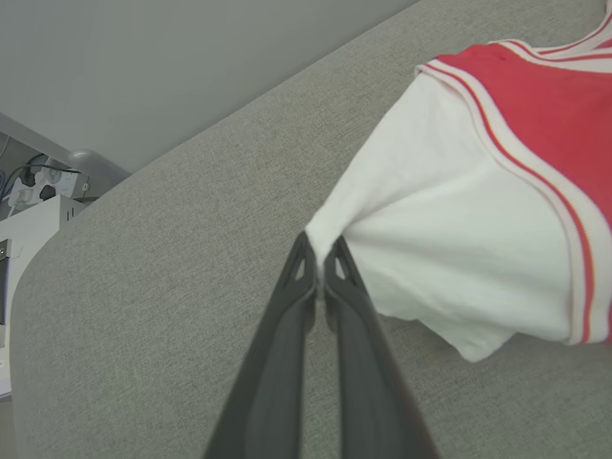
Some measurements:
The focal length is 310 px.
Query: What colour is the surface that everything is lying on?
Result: The surface is grey.
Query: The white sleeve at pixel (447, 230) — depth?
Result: 0.122 m.
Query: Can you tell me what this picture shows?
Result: A dark gripper is pinching the edge of a red and white garment with striped trim that lies on a grey surface.
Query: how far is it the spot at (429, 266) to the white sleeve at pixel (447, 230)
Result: 0.016 m.
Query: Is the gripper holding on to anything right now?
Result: Yes, its tips are pinching a white part of a piece of clothing.
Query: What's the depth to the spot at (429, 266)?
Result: 0.124 m.
